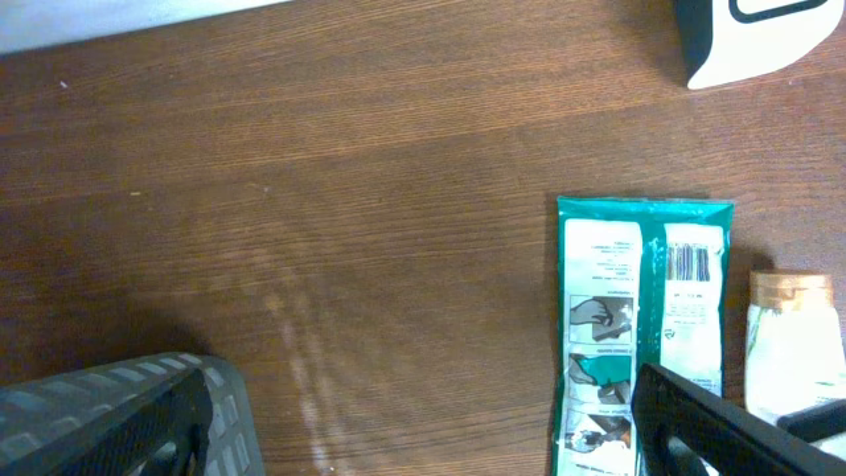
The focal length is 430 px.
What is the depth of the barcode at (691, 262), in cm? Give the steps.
Physical span ≈ 3.3 cm
Endpoints: (668, 262), (707, 262)
Span in pixels = 707 - 668 = 39 px
Depth = focal length * physical span / span in pixels = 430 * 3.3 / 39 = 36.4 cm
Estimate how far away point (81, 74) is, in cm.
40.6
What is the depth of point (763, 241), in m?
0.36
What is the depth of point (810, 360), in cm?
31.1
